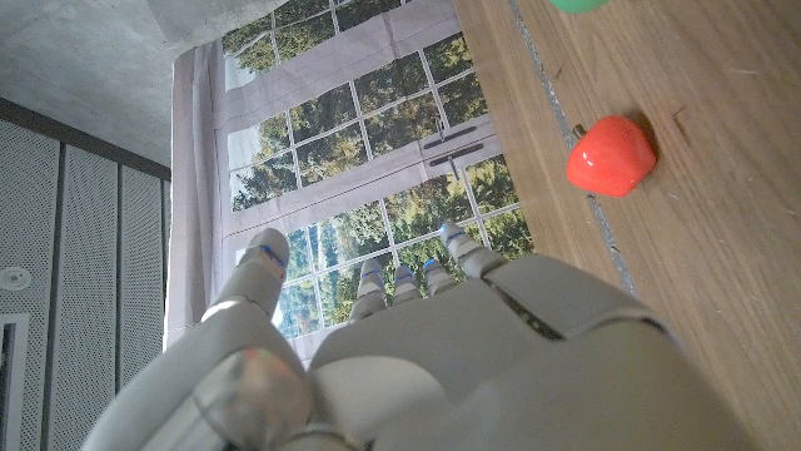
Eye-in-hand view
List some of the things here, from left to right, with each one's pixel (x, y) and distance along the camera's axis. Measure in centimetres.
1. printed window backdrop: [327, 257]; 65.7 cm
2. red toy apple: [615, 154]; 21.9 cm

